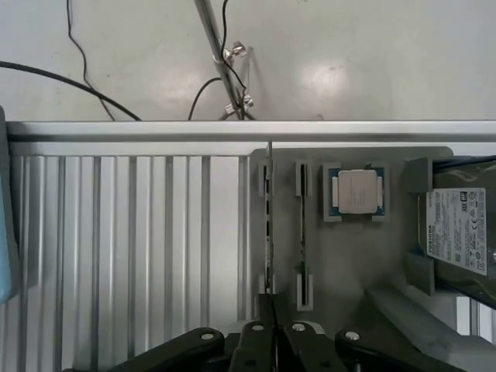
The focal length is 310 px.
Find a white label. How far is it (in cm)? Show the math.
Position in the image: (455, 209)
Opposite edges: (456, 189), (456, 265)
Size in pixels = 265 - 189 = 76 px
Actual size ≈ 6.0 cm
Distance = focal length × actual size / size in pixels = 310 × 6.0 / 76 = 24.5 cm
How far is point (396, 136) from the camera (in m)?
0.318
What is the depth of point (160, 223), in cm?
32.8
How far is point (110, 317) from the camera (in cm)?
32.6
